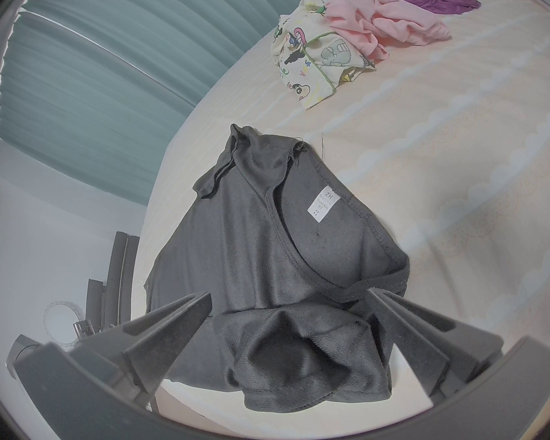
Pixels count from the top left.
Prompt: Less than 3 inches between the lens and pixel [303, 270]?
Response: No.

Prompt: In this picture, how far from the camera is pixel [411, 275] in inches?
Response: Around 3.8 inches.

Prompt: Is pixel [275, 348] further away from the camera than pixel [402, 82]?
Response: No.

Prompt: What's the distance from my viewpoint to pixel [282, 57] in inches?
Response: Around 9.6 inches.

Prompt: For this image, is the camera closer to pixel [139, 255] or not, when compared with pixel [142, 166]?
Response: Yes.

